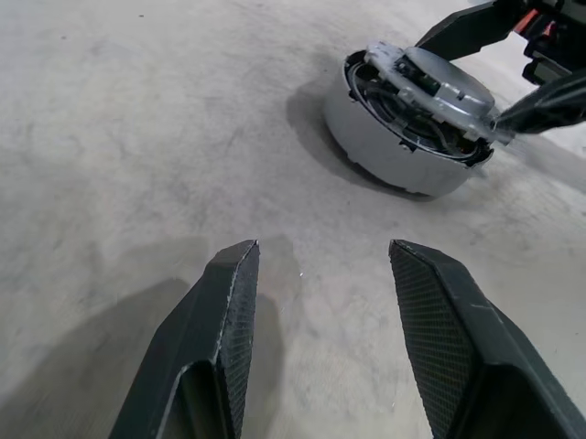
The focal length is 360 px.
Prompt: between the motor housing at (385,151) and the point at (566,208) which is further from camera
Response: the point at (566,208)

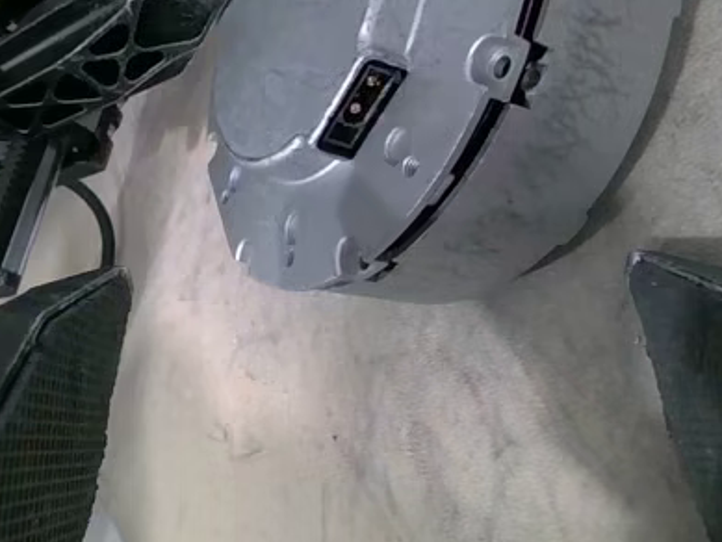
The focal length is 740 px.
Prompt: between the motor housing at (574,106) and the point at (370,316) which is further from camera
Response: the point at (370,316)

